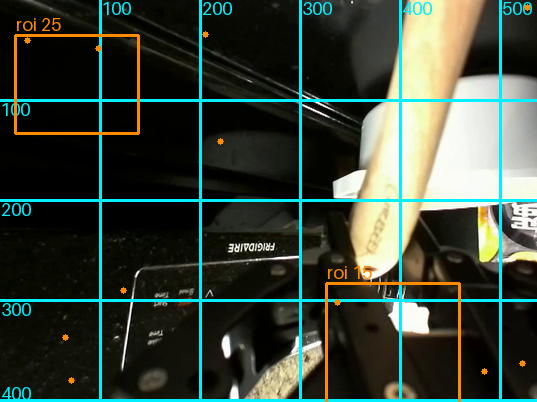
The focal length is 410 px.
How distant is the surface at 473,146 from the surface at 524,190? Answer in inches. 6.6 inches
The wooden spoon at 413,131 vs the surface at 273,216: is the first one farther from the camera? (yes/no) no
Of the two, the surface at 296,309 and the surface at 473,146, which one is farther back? the surface at 473,146
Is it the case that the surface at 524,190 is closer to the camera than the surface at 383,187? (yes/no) no
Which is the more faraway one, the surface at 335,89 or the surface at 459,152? the surface at 335,89
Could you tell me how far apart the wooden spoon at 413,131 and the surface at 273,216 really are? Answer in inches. 11.9 inches
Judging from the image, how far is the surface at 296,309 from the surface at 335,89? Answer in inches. 14.5 inches
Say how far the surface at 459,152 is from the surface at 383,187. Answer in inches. 10.5 inches
